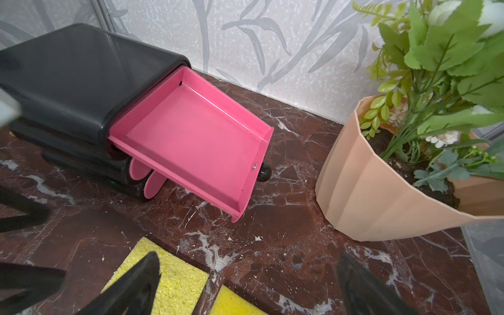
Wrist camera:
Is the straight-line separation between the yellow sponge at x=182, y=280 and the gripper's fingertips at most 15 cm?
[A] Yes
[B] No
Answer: [B]
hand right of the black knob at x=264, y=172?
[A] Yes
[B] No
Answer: [B]
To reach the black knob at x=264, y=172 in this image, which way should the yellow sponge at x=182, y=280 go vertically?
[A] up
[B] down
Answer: [A]
